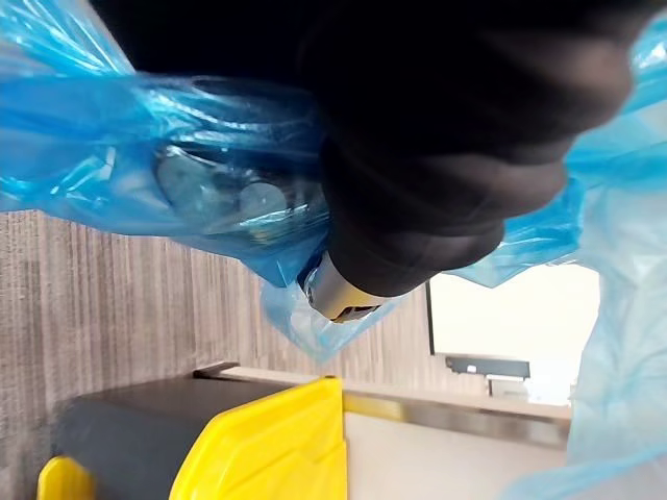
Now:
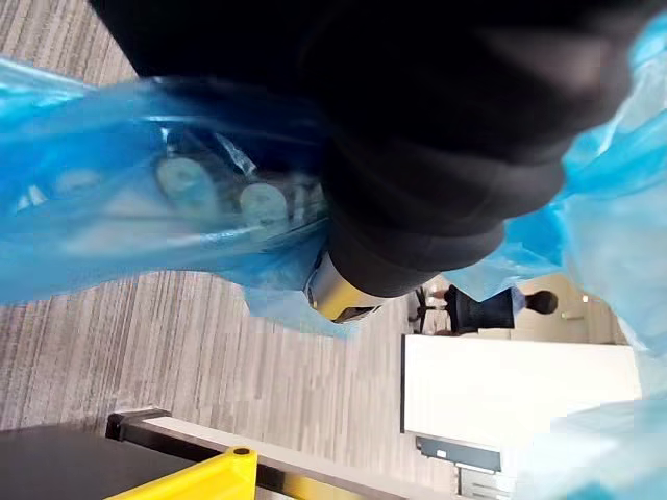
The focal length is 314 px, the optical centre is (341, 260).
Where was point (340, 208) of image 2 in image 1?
on the gripper
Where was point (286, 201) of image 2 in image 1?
moved
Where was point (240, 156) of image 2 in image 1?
moved
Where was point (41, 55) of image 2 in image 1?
hidden
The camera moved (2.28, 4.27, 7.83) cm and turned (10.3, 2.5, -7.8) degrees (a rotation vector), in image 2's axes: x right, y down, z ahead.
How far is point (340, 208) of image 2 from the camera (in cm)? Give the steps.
Match in image 1: it moves with the camera, so can't triangulate
Estimated depth: about 7.0 cm
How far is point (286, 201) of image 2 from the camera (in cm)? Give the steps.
Match in image 1: it moved, so can't triangulate
Estimated depth: about 10.6 cm
